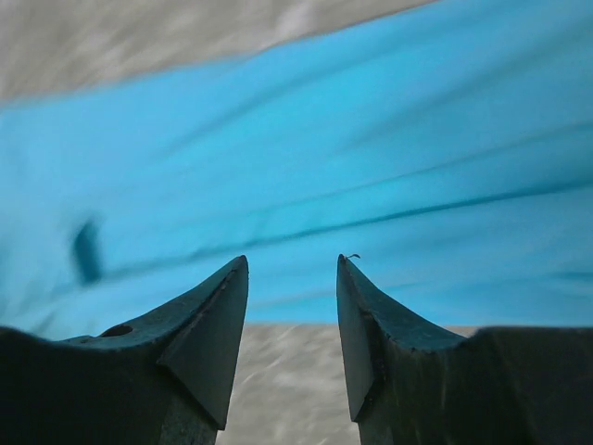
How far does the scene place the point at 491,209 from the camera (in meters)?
0.217

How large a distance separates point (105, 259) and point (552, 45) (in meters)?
0.341

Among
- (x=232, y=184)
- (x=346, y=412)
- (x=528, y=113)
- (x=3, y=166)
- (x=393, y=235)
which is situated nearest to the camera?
(x=528, y=113)

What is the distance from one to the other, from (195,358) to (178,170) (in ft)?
0.688

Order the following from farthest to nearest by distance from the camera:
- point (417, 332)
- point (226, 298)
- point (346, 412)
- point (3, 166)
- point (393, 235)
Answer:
point (3, 166) → point (346, 412) → point (393, 235) → point (226, 298) → point (417, 332)

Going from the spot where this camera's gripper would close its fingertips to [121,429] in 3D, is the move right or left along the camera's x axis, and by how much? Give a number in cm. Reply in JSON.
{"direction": "left", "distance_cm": 2.3}

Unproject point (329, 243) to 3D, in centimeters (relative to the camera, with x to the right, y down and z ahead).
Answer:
(1.7, 1.6, 25.1)

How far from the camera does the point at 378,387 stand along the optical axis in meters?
0.063

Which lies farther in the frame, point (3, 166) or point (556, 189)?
point (3, 166)

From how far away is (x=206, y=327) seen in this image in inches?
3.46

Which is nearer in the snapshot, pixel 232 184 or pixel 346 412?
pixel 232 184

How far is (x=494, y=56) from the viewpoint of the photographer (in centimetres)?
19.1

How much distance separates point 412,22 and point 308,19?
0.061m

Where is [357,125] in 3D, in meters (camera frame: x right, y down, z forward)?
(0.032, -0.057, 0.220)

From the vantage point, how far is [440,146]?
213 millimetres

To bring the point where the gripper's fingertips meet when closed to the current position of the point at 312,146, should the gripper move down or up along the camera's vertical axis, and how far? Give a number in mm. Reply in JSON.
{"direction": "up", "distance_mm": 66}

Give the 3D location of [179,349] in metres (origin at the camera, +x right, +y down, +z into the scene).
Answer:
(-0.024, 0.025, 0.070)

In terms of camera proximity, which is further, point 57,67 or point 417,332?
point 57,67

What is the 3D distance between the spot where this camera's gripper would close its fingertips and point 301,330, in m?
0.144

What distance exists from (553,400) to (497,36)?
0.685 ft

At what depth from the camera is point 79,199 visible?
29.5cm

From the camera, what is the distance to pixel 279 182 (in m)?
0.247

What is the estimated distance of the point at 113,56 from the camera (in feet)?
0.840

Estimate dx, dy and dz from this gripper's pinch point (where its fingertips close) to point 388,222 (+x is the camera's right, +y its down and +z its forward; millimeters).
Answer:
(60, -17, 87)

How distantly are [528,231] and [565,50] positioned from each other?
0.098 m

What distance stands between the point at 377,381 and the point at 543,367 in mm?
40

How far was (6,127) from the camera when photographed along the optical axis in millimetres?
299
